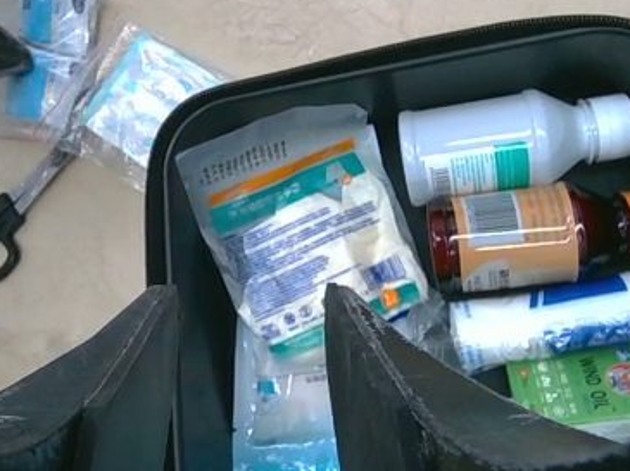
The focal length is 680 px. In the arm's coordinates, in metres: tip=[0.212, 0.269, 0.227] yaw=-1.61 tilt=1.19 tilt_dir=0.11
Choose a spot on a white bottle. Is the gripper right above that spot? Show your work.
White bottle: pixel (516, 142)
Going straight down, the gripper lands at: (392, 367)
Offset right in the picture ≈ 0.066 m
Offset up in the picture ≈ 0.091 m
Picture right, in the arm's axes = (cos(yaw), sin(yaw)) = (cos(-1.61), sin(-1.61)) = (-0.039, -0.999)
Picture up, in the arm's axes = (-sin(yaw), cos(yaw)) = (0.999, -0.039)
Move = offset right * picture right + offset up * picture up = 0.066 * (-0.039, -0.999) + 0.091 * (0.999, -0.039) = (0.088, -0.069) m
Target = tip + move = (0.212, 0.269) + (0.088, -0.069) = (0.300, 0.200) m
Length of the move = sqrt(0.088^2 + (-0.069)^2) = 0.112 m
Lined up (within 0.02 m)? 0.112 >= 0.02, so no
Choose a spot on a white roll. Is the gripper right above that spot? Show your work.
White roll: pixel (553, 318)
Going straight down, the gripper lands at: (392, 367)
Offset right in the picture ≈ 0.074 m
Offset up in the picture ≈ 0.016 m
Picture right, in the arm's axes = (cos(yaw), sin(yaw)) = (cos(-1.61), sin(-1.61)) = (-0.039, -0.999)
Picture up, in the arm's axes = (-sin(yaw), cos(yaw)) = (0.999, -0.039)
Move = offset right * picture right + offset up * picture up = 0.074 * (-0.039, -0.999) + 0.016 * (0.999, -0.039) = (0.013, -0.075) m
Target = tip + move = (0.212, 0.269) + (0.013, -0.075) = (0.225, 0.194) m
Length of the move = sqrt(0.013^2 + (-0.075)^2) = 0.076 m
Lined up (within 0.02 m)? 0.076 >= 0.02, so no
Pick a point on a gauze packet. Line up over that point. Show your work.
Gauze packet: pixel (302, 219)
Going straight down, the gripper lands at: (392, 367)
Offset right in the picture ≈ -0.034 m
Offset up in the picture ≈ 0.070 m
Picture right, in the arm's axes = (cos(yaw), sin(yaw)) = (cos(-1.61), sin(-1.61)) = (-0.039, -0.999)
Picture up, in the arm's axes = (-sin(yaw), cos(yaw)) = (0.999, -0.039)
Move = offset right * picture right + offset up * picture up = -0.034 * (-0.039, -0.999) + 0.070 * (0.999, -0.039) = (0.071, 0.031) m
Target = tip + move = (0.212, 0.269) + (0.071, 0.031) = (0.283, 0.300) m
Length of the move = sqrt(0.071^2 + 0.031^2) = 0.077 m
Lined up to begin with (within 0.02 m)? 0.077 >= 0.02, so no
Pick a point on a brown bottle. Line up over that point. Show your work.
Brown bottle: pixel (542, 233)
Going straight down, the gripper lands at: (392, 367)
Offset right in the picture ≈ 0.073 m
Offset up in the picture ≈ 0.050 m
Picture right, in the arm's axes = (cos(yaw), sin(yaw)) = (cos(-1.61), sin(-1.61)) = (-0.039, -0.999)
Picture up, in the arm's axes = (-sin(yaw), cos(yaw)) = (0.999, -0.039)
Move = offset right * picture right + offset up * picture up = 0.073 * (-0.039, -0.999) + 0.050 * (0.999, -0.039) = (0.047, -0.075) m
Target = tip + move = (0.212, 0.269) + (0.047, -0.075) = (0.259, 0.194) m
Length of the move = sqrt(0.047^2 + (-0.075)^2) = 0.089 m
Lined up to begin with (within 0.02 m)? 0.089 >= 0.02, so no
